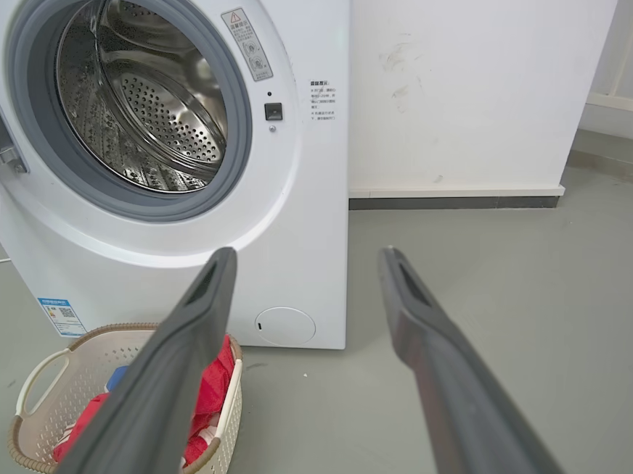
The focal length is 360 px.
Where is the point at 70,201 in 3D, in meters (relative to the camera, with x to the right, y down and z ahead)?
(-0.400, -0.058, 0.561)

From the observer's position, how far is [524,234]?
3.417 ft

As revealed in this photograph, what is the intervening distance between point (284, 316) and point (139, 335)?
0.254 meters

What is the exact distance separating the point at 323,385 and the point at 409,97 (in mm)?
777

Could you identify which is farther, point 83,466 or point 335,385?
point 335,385

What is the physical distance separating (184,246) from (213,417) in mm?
282

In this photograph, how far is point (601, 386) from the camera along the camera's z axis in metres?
0.647

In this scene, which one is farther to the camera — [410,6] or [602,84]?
[602,84]

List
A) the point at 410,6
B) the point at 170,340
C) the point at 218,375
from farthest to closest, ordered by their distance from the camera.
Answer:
the point at 410,6, the point at 218,375, the point at 170,340

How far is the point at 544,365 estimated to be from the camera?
68.8 cm

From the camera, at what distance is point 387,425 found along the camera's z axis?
60.4cm

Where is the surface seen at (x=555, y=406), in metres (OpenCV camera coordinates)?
(0.410, 0.291, 0.622)

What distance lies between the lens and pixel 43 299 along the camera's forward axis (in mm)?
671

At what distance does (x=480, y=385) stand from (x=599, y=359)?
0.836m

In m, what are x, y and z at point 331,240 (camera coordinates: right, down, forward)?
(0.021, 0.006, 0.551)

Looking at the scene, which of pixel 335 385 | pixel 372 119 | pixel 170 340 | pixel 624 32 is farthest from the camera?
pixel 624 32

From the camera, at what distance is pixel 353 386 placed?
26.18 inches

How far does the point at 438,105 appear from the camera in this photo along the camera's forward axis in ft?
3.297

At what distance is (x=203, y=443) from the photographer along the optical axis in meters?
0.527

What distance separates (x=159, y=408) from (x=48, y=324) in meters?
0.980

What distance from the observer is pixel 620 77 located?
1.385m

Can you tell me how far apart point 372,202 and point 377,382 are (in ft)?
2.091

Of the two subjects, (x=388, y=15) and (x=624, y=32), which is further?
(x=624, y=32)
